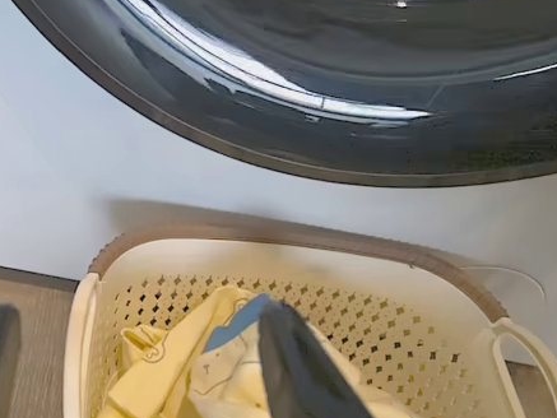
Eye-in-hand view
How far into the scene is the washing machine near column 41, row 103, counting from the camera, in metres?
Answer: ~0.387 m
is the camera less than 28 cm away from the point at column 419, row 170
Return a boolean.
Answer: false
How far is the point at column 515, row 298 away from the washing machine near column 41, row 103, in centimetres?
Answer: ~38.5 cm
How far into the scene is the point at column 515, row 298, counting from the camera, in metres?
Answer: ~0.525 m
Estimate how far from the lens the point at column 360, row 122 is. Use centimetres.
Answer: ~36.2 cm
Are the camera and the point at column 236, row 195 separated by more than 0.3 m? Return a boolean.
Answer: true
